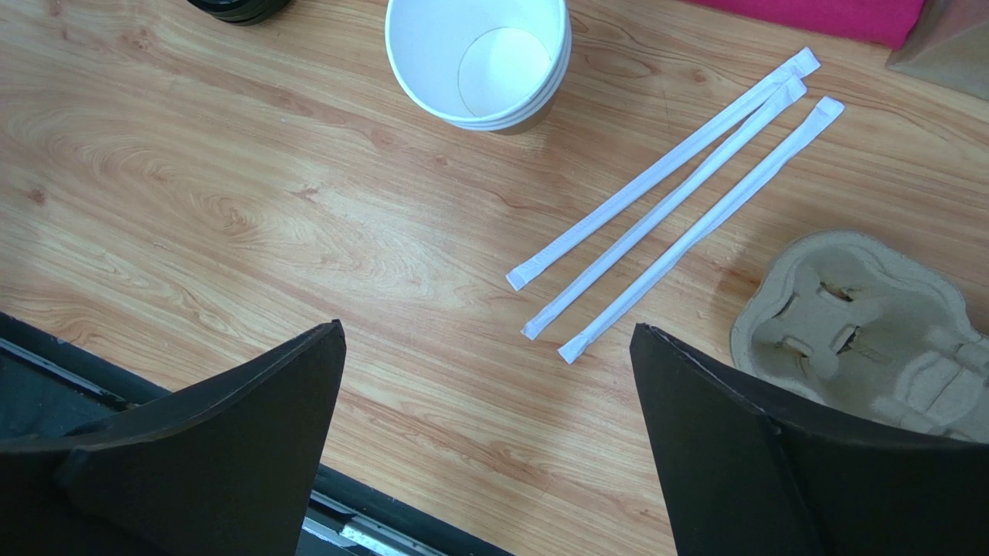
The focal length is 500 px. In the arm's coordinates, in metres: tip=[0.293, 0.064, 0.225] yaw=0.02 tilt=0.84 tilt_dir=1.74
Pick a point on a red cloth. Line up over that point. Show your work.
Red cloth: pixel (877, 28)
Spot straight below the gripper: (538, 285)
Error right in the image ≈ 0.200 m
Error up in the image ≈ 0.155 m
Image right, in the arm's axes = (cos(yaw), sin(yaw)) = (cos(0.02), sin(0.02)) = (1.000, 0.020)
Image up, in the arm's axes = (-sin(yaw), cos(yaw)) = (-0.020, 1.000)
Move = error right × image right + error up × image up = 0.200 × (1.000, 0.020) + 0.155 × (-0.020, 1.000) = (0.197, 0.159) m
New position = tip + move = (0.293, 0.064) + (0.197, 0.159) = (0.490, 0.223) m
Distance to move = √(0.197² + 0.159²) = 0.253 m
Lined up before moving (within 0.02 m)? 0.253 ≥ 0.02, so no
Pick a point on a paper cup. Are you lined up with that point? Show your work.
Paper cup: pixel (479, 51)
Spot straight below the gripper: (538, 285)
Error right in the image ≈ -0.034 m
Error up in the image ≈ 0.151 m
Image right, in the arm's axes = (cos(yaw), sin(yaw)) = (cos(0.02), sin(0.02)) = (1.000, 0.020)
Image up, in the arm's axes = (-sin(yaw), cos(yaw)) = (-0.020, 1.000)
Move = error right × image right + error up × image up = -0.034 × (1.000, 0.020) + 0.151 × (-0.020, 1.000) = (-0.037, 0.150) m
New position = tip + move = (0.293, 0.064) + (-0.037, 0.150) = (0.256, 0.214) m
Distance to move = √((-0.037)² + 0.150²) = 0.154 m
Lined up (within 0.02 m)? 0.154 ≥ 0.02, so no
